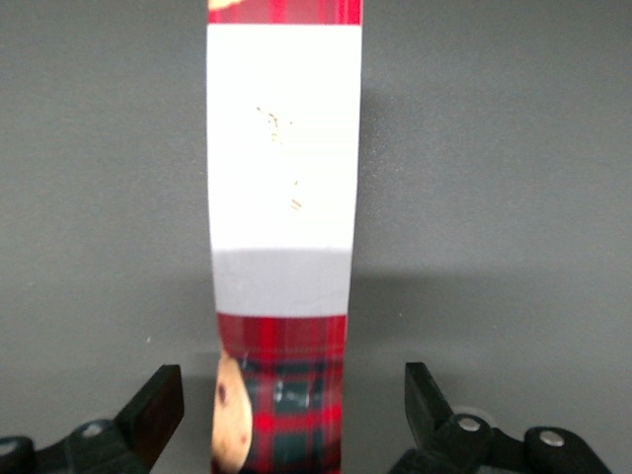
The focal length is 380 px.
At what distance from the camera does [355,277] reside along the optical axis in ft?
0.60

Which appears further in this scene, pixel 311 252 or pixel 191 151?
pixel 191 151

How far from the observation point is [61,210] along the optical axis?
18.7 centimetres

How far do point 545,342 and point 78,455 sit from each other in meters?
0.19

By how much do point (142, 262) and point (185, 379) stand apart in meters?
0.06

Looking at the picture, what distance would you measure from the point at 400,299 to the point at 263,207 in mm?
106

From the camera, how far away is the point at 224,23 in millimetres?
97

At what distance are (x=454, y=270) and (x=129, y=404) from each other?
0.472 ft

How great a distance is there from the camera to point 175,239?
185 millimetres

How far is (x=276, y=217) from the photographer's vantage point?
100mm

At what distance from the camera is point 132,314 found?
18.7cm

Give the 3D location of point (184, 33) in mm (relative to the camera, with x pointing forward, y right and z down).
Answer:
(182, -65, -100)

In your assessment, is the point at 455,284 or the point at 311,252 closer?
the point at 311,252

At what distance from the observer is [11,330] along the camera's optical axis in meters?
0.19

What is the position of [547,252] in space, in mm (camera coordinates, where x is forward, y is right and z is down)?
(181, 108, 5)

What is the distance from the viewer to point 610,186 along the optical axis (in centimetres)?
17.9

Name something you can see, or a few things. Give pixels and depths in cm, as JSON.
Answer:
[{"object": "red cookie box", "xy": [283, 197], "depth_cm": 9.9}]
